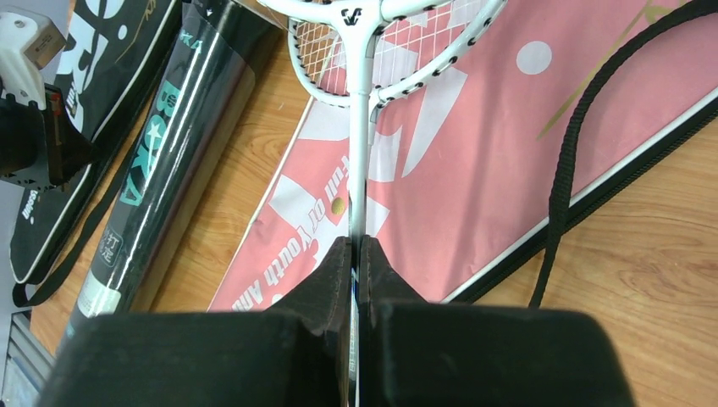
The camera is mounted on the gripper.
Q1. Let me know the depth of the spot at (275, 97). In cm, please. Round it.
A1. 31

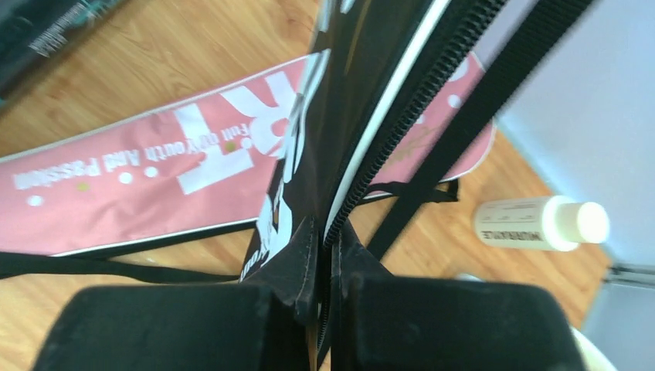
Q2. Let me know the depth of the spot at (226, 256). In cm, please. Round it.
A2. 39

